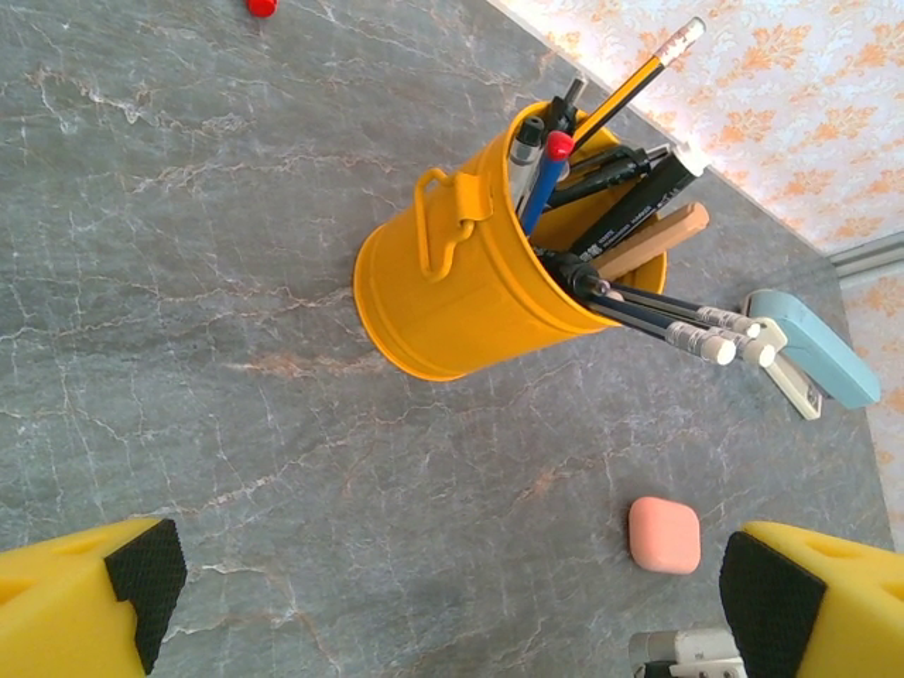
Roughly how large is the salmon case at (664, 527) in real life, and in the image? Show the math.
Physical size: about 4.4 cm
Edge pixels: (664, 499), (664, 572)
Size in pixels = 572 - 499 = 73 px
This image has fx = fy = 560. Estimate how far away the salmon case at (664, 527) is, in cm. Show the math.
Distance = focal length * physical size / size in pixels = 560 * 4.4 / 73 = 33.8 cm
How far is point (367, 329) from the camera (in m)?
0.274
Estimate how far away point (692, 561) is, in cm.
35.6
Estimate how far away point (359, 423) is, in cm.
26.2
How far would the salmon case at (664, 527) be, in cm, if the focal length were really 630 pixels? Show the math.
Distance = focal length * physical size / size in pixels = 630 * 4.4 / 73 = 38.0 cm
